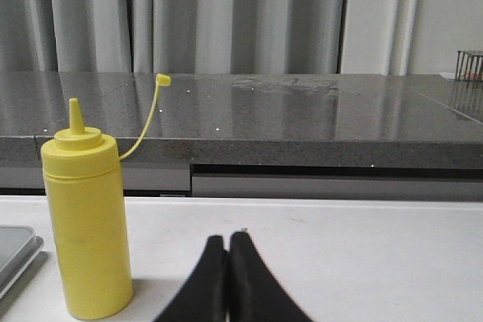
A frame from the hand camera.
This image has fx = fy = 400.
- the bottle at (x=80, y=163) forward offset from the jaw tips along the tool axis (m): 0.200
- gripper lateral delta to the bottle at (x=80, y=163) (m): 0.121 left
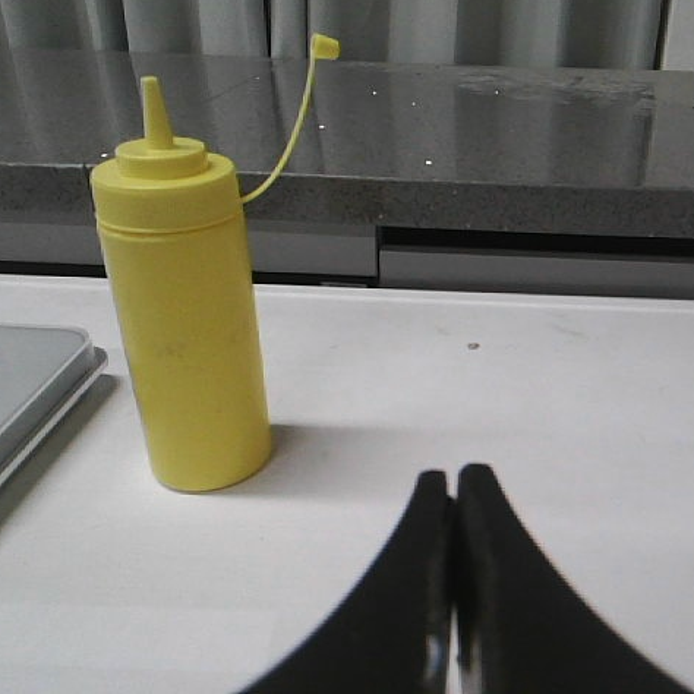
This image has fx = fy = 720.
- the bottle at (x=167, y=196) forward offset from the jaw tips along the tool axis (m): 0.202
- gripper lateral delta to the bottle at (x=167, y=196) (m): 0.124 left
